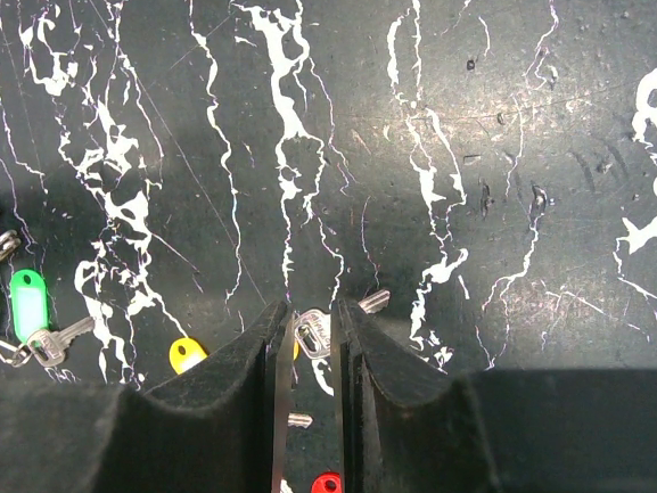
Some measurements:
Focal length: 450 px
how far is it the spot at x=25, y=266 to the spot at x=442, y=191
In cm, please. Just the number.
24.4
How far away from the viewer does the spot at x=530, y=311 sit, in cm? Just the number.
19.7
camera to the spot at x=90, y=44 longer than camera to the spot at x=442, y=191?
Yep.
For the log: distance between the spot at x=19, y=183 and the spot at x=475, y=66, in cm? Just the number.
25.3
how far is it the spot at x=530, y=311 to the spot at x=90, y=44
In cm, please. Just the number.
25.4
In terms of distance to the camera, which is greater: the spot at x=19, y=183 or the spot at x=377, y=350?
spot at x=19, y=183
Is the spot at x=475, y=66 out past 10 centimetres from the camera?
Yep.
